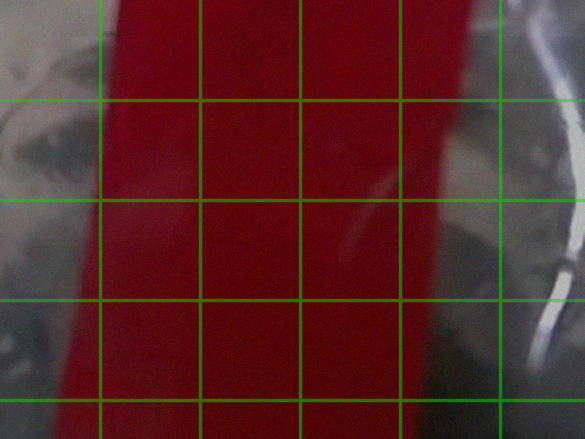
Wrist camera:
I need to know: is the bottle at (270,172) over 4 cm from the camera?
yes

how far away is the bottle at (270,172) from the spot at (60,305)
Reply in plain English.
Straight line: 2.0 cm.

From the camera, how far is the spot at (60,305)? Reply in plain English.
6.4 cm, roughly.

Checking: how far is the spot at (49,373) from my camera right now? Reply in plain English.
I'd say 6.2 cm.

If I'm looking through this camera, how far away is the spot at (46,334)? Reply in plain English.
Close to 6.4 cm.

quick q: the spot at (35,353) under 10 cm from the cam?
yes

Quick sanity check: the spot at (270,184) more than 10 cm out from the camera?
no

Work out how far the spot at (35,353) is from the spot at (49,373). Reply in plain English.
~0.3 cm

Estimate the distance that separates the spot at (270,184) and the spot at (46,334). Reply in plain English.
2.1 cm

